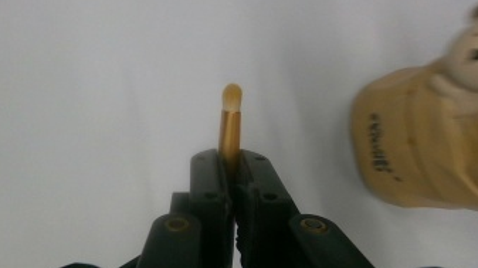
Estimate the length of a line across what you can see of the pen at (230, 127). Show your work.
Actual span ≈ 2.8 cm
Opposite edges: (227, 170), (234, 84)
Apparent span = √((234 − 227)² + (170 − 84)²) = 86 px
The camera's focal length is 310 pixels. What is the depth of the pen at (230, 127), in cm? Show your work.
Distance = focal length × actual span ÷ apparent span = 310 × 2.8 ÷ 86 = 10.1 cm
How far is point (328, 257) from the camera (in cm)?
6.2
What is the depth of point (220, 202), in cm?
7.8
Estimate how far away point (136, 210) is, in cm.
20.1
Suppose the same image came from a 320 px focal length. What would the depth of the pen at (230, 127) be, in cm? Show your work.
Distance = focal length × actual span ÷ apparent span = 320 × 2.8 ÷ 86 = 10.4 cm
